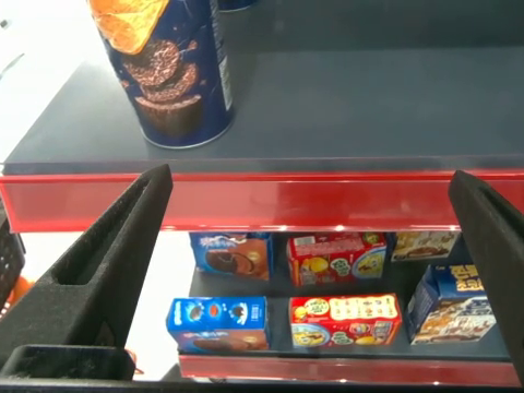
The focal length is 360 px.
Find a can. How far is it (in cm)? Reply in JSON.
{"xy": [162, 33], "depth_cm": 17.3}
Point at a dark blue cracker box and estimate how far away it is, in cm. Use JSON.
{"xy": [214, 323], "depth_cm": 47.6}
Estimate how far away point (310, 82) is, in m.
0.266
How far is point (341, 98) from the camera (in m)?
0.251
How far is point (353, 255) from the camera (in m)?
0.549
